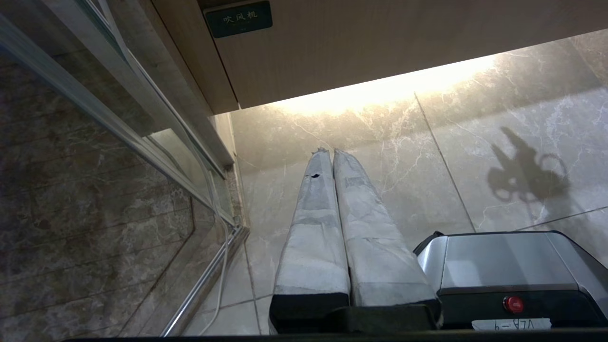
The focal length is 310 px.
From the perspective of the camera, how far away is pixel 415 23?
0.556 meters

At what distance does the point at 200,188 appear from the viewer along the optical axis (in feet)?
1.715

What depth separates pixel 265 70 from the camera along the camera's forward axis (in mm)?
577

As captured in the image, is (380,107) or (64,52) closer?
(64,52)

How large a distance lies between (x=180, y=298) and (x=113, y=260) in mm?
196

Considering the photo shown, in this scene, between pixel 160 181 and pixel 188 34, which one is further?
pixel 160 181

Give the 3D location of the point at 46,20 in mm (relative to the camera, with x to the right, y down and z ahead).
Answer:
(-204, -126, 238)

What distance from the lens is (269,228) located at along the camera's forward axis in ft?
2.572

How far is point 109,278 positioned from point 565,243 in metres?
0.929

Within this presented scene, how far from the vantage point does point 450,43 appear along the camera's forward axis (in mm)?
634

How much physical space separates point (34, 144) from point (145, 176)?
34.8cm

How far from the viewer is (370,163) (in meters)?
0.800

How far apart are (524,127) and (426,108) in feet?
0.909

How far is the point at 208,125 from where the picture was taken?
0.613 metres

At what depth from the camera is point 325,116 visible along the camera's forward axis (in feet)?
2.925

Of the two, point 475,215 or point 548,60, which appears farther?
point 548,60

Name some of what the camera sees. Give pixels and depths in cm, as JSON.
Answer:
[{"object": "drawer", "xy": [380, 47], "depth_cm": 59.4}]

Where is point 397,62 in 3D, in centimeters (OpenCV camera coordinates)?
(19.9, -25.1, 65.4)
